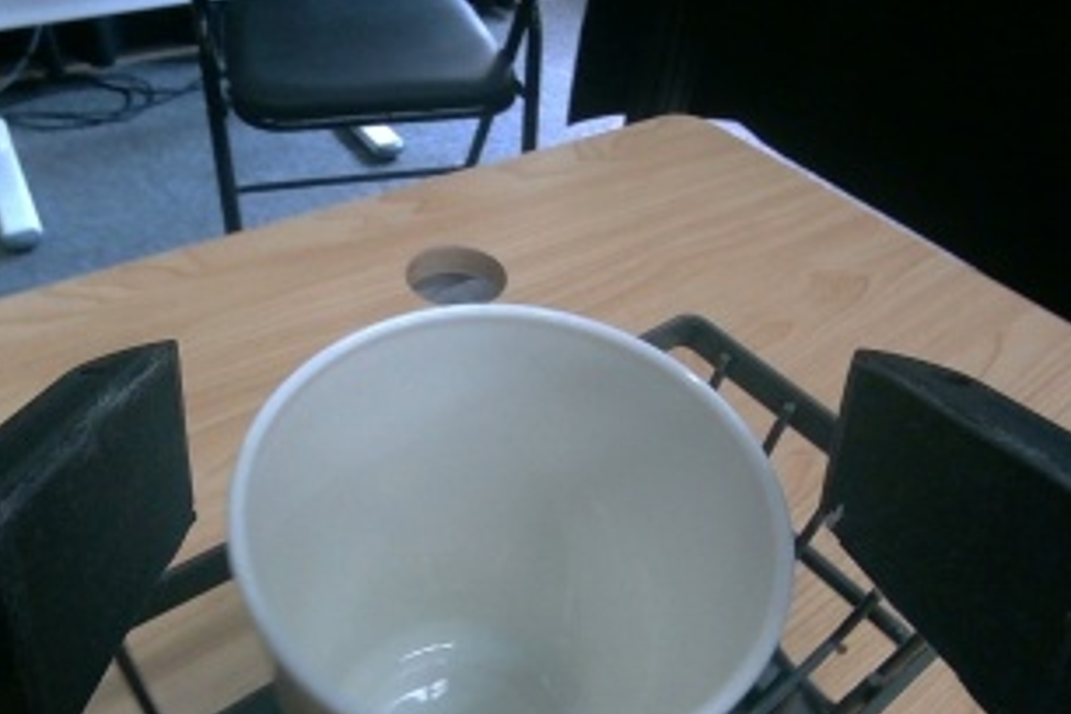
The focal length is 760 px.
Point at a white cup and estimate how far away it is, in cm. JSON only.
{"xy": [512, 537], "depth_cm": 14.5}
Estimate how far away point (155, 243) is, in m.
1.38
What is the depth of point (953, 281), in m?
0.39
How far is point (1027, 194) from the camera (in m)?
0.99
